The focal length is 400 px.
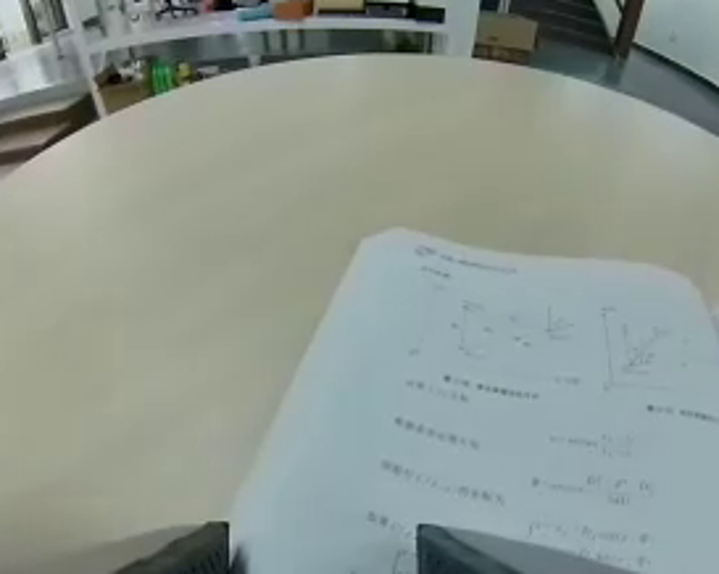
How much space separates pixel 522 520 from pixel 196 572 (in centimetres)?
9.8

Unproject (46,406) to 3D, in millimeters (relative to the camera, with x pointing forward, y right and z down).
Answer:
(129, -128, 46)

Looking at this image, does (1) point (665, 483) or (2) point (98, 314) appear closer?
(1) point (665, 483)

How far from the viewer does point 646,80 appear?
3.499 m

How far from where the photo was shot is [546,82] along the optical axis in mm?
500

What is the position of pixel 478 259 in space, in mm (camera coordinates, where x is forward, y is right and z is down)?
(202, 61, -15)

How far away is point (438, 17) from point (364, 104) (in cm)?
190.8

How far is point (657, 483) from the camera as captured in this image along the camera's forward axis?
4.56 inches

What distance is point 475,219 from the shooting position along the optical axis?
23.0cm

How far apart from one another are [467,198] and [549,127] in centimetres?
19.2

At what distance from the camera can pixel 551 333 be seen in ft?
0.549

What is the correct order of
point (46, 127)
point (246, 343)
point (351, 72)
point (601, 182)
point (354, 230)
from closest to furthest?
point (246, 343) → point (354, 230) → point (601, 182) → point (351, 72) → point (46, 127)

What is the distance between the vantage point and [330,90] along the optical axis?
40.4cm

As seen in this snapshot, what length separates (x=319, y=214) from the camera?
8.96 inches

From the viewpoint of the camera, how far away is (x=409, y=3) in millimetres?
1811

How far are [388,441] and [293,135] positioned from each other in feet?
0.857

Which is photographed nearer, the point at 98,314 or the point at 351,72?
the point at 98,314

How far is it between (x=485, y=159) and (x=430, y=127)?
67 mm

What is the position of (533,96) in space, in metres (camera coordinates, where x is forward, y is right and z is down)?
(0.443, 0.207, -0.229)

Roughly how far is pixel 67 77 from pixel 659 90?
5.376 metres

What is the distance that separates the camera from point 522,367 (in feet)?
0.503

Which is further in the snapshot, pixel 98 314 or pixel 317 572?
pixel 98 314

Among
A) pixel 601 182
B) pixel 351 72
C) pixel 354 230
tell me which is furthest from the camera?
pixel 351 72
